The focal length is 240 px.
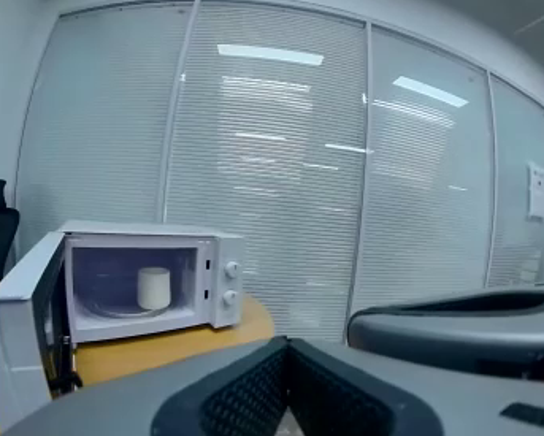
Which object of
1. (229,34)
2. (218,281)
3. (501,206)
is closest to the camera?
(218,281)

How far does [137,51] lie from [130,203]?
0.934 meters

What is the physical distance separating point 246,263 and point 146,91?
114.1 centimetres

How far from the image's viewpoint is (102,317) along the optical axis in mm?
494

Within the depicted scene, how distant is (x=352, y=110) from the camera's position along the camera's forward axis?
1.289m

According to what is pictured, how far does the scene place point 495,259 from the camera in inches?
56.64

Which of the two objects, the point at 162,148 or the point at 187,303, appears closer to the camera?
the point at 187,303

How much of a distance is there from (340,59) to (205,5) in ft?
3.022

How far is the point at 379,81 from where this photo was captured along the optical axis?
4.255 feet

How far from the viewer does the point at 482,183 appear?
139.5cm

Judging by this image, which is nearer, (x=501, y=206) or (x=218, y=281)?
(x=218, y=281)

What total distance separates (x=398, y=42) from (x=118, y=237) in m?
1.919

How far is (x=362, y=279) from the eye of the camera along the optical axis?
1330 mm

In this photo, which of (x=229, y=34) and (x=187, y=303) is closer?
(x=187, y=303)

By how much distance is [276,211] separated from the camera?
1279mm

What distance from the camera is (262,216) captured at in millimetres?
1275

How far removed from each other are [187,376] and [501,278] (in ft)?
7.906

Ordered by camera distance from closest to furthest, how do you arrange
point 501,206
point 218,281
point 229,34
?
point 218,281, point 229,34, point 501,206

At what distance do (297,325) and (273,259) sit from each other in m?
0.426

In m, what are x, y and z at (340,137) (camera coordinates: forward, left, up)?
(1.290, -0.385, 0.463)

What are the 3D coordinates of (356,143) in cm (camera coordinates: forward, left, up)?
(129.8, -48.2, 43.3)

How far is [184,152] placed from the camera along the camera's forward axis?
4.042 ft

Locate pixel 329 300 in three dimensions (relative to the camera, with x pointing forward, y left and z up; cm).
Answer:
(132.2, -32.8, -48.1)
